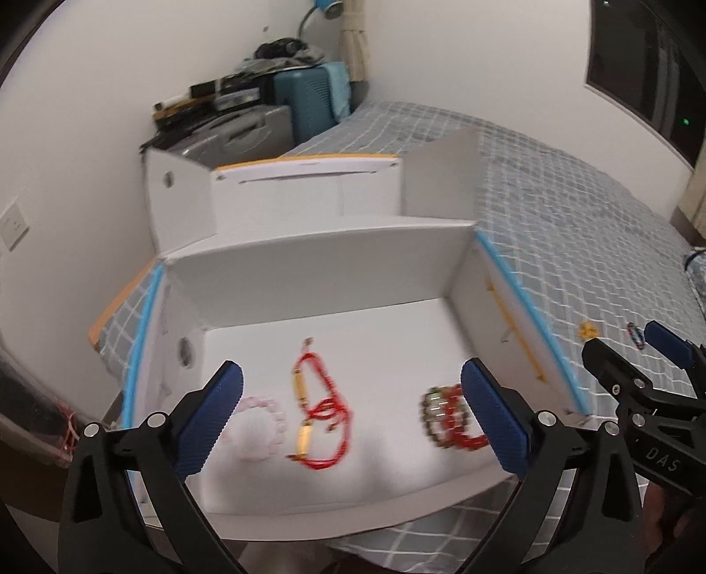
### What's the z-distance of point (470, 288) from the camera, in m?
In this image, the depth of point (470, 288) is roughly 0.301 metres.

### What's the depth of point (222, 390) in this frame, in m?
In camera coordinates, point (222, 390) has a depth of 0.088 metres.

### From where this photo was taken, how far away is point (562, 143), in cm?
The distance from the camera to point (562, 143) is 77.9 centimetres.

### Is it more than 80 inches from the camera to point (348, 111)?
Nope.

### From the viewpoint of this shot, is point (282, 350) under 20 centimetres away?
Nope.

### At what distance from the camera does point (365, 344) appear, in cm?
Point (365, 344) sits 30.8 centimetres from the camera.

